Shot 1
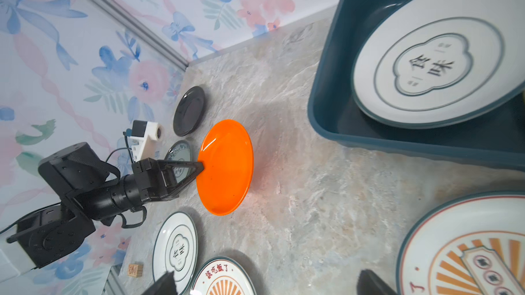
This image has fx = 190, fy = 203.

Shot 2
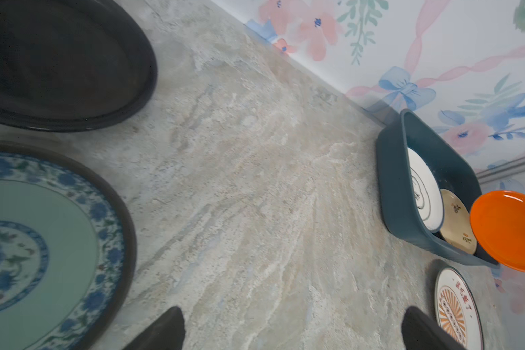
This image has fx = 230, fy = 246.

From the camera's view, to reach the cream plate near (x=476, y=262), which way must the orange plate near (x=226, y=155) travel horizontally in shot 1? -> Right.
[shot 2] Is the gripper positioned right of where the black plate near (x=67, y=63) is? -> Yes.
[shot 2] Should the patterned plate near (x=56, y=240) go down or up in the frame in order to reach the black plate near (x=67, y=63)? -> Up.
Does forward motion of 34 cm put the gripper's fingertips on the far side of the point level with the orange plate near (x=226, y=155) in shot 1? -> Yes.
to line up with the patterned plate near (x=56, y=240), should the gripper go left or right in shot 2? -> Left.
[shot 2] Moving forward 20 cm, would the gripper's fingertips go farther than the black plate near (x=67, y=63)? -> Yes.
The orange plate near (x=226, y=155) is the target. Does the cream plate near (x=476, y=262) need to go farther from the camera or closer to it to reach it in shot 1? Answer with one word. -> Farther.
